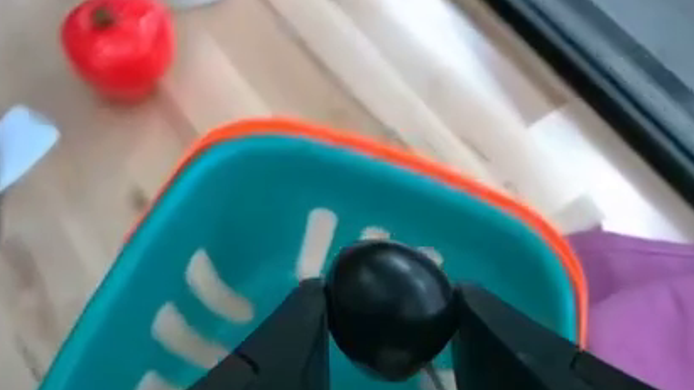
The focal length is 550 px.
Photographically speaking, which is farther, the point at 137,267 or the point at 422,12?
the point at 422,12

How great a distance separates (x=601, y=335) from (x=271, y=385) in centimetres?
23.8

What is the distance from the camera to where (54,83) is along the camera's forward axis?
0.332m

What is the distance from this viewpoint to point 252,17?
0.375 metres

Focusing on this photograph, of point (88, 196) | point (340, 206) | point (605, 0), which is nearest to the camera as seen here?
point (340, 206)

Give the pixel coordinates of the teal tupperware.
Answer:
(250, 331)

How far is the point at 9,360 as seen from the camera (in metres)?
0.258

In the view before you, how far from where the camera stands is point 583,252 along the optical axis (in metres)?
0.309

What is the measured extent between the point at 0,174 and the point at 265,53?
0.559 feet

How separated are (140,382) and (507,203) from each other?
17.0 cm

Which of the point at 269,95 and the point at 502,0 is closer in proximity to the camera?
the point at 269,95

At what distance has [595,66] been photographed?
0.369m

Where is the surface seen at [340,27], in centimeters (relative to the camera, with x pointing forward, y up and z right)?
(38.1, 11.4, -0.5)

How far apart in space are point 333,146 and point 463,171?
0.133 m

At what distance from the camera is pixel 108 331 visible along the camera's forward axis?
19.0 centimetres

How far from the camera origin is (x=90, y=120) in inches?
12.72

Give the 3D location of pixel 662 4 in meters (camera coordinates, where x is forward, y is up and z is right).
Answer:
(1.796, 0.620, 1.028)

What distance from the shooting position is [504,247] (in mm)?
227
